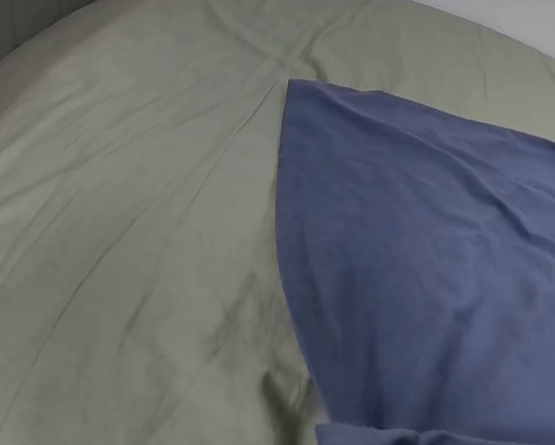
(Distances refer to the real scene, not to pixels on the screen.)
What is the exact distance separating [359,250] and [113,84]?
0.37 meters

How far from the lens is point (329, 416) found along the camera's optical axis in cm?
18.6

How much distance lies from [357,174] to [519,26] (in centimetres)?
104.4

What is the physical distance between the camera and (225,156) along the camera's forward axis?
32.9 centimetres

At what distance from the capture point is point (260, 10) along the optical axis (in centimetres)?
64.7

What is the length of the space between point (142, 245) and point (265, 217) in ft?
0.30

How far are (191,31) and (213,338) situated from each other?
513mm

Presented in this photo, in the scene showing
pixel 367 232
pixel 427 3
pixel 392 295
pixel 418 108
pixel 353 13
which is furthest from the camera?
pixel 427 3

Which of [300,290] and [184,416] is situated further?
[300,290]

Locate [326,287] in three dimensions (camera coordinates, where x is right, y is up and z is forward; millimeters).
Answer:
(32, -43, 242)

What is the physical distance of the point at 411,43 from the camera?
0.61m

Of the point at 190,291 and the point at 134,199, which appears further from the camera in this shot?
the point at 134,199

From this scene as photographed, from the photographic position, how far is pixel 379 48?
0.55m

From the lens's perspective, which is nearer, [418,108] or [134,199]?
[134,199]

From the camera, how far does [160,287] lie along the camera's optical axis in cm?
24.0

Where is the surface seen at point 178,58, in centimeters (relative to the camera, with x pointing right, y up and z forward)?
(-13.9, 22.5, 47.3)

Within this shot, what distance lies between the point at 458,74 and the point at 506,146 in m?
0.22

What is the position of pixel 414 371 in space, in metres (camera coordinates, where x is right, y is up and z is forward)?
(0.083, -0.090, 0.200)

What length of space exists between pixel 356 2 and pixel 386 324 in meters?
0.81

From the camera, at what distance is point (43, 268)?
248 mm

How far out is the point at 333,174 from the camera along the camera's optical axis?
31.8 cm

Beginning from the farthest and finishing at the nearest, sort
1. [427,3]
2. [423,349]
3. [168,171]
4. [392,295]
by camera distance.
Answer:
[427,3] → [168,171] → [392,295] → [423,349]

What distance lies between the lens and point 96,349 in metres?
0.21
